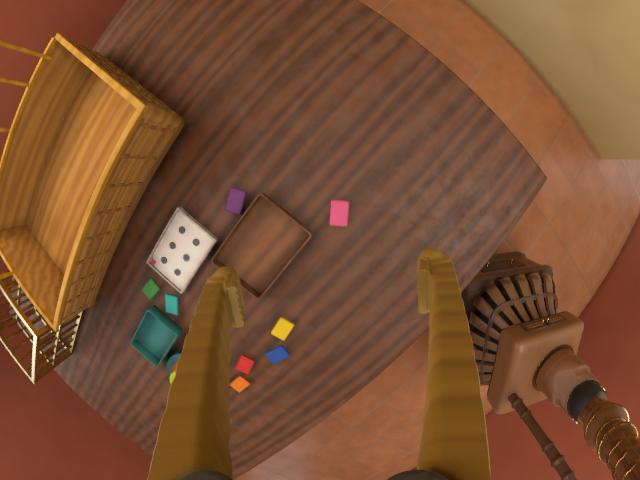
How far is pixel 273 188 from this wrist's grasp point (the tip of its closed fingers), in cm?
50.4

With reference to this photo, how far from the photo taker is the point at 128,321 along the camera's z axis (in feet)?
2.616

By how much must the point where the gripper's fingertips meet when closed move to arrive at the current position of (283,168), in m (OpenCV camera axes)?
(-0.095, -0.205, 0.452)

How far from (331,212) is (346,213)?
36 mm

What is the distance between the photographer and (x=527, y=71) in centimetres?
118.2

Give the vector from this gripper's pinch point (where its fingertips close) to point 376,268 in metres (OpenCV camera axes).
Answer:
(0.136, 0.038, 0.494)

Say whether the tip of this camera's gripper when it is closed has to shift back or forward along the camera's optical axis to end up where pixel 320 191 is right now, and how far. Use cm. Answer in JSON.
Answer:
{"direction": "forward", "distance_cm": 46.1}

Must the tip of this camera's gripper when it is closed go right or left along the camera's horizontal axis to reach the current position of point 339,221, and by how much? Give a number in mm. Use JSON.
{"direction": "right", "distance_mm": 39}

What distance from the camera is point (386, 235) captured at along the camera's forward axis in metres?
0.707

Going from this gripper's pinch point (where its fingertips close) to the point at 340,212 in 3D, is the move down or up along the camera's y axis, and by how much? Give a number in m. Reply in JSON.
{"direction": "up", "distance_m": 0.099}

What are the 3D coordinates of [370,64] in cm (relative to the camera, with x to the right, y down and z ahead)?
(12.4, -43.1, 62.1)

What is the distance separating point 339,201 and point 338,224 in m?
0.055

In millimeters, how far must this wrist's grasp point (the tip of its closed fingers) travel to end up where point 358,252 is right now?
495

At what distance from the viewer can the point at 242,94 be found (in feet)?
2.126

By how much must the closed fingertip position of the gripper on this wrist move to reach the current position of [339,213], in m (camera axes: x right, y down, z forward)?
(0.039, -0.096, 0.458)

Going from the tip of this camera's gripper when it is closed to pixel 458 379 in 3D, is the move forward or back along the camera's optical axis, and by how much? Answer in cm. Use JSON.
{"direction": "back", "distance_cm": 15.2}

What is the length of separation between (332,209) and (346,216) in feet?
0.122

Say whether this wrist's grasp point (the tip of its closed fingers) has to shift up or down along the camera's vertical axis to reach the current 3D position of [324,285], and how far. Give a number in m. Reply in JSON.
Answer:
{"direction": "down", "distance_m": 0.083}

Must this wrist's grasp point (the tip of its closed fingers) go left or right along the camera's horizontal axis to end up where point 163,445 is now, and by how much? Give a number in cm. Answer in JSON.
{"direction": "left", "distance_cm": 5.1}

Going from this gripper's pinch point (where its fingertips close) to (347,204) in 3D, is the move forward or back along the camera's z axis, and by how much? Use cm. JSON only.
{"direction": "forward", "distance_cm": 45.3}
